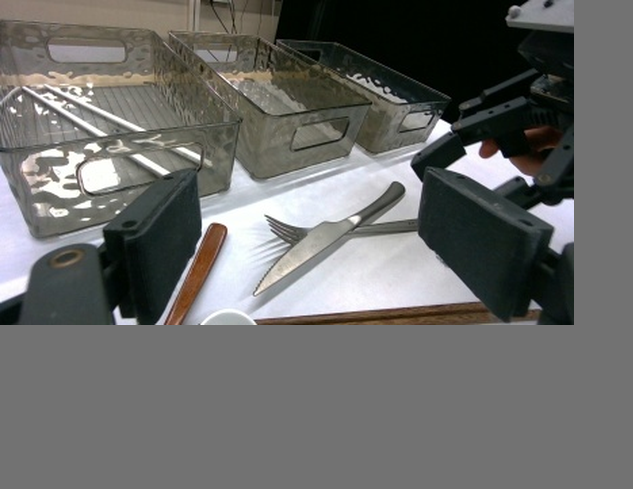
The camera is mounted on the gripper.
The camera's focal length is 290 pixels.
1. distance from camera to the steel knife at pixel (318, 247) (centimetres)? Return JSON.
{"answer_cm": 23.7}
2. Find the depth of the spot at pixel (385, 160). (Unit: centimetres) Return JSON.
{"answer_cm": 39.9}
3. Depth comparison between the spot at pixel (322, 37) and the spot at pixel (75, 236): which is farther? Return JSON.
{"answer": "spot at pixel (322, 37)"}
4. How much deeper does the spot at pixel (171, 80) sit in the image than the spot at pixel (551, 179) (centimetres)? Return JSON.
{"answer_cm": 20.7}
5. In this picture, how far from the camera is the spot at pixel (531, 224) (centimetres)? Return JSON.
{"answer_cm": 6.5}
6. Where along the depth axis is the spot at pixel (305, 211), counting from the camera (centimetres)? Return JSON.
{"answer_cm": 28.2}
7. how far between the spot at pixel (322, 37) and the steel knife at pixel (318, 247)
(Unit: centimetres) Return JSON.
{"answer_cm": 98.4}
